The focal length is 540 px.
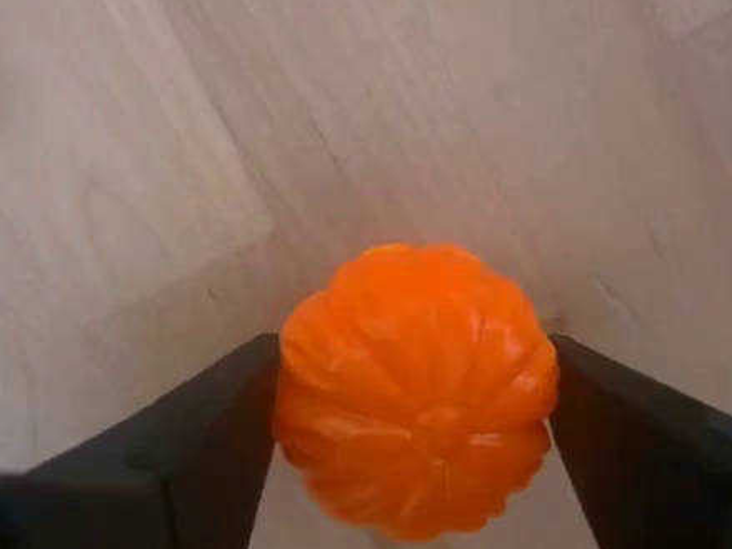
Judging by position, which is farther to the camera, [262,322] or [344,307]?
[262,322]

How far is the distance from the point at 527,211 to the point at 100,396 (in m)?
0.100

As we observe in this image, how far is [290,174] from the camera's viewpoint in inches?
4.46

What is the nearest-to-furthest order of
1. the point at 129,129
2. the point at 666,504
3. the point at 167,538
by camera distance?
1. the point at 167,538
2. the point at 666,504
3. the point at 129,129

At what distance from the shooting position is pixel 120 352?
0.116 metres

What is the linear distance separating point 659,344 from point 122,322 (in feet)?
0.385

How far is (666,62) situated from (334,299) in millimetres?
88

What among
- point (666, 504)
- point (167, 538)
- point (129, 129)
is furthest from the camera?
point (129, 129)

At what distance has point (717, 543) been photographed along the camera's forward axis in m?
0.066

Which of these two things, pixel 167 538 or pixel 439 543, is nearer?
pixel 167 538

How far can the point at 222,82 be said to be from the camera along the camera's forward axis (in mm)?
111

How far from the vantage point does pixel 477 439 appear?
3.40 inches

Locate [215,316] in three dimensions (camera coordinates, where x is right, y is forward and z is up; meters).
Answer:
(-0.032, 0.116, -0.009)

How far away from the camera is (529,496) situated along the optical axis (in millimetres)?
122

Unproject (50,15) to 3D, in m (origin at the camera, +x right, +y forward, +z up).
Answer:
(-0.063, 0.108, 0.052)

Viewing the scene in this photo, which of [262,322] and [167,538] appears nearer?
[167,538]

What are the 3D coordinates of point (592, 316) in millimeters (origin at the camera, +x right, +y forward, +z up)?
(50, 119, -9)

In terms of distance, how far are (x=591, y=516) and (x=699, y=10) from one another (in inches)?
4.13

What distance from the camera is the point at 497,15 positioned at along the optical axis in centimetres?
11.2

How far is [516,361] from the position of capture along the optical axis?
8.7 centimetres

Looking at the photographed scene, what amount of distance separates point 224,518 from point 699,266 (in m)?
0.109

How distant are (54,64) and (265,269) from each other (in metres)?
0.059

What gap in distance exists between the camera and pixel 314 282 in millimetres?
116
